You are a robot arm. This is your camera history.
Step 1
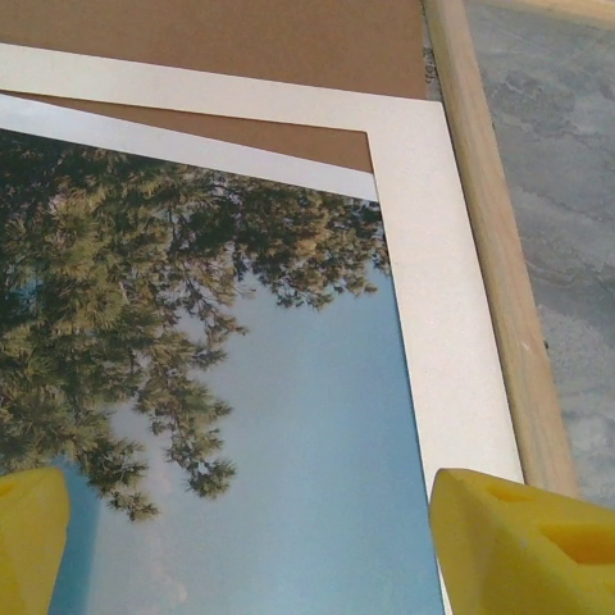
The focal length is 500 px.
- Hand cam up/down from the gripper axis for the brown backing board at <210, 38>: Up.
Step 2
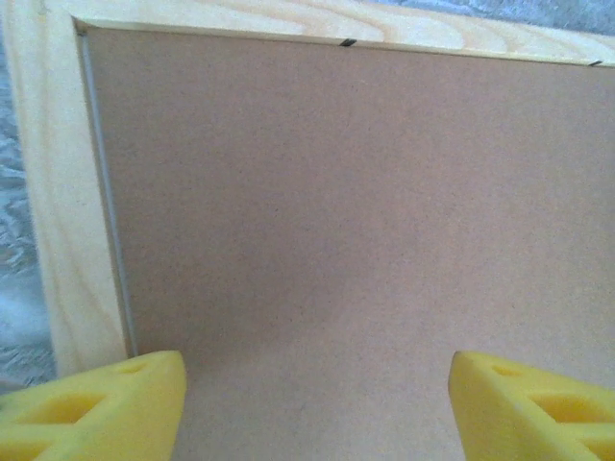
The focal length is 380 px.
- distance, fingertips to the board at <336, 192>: 3 inches.
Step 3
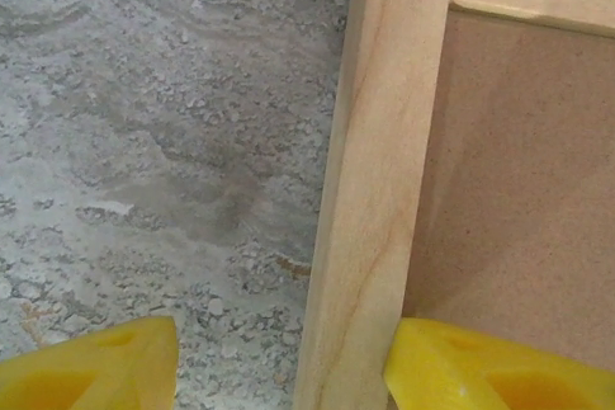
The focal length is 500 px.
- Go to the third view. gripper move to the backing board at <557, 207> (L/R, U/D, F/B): Right by 2 inches, then up by 1 inch, then forward by 1 inch.
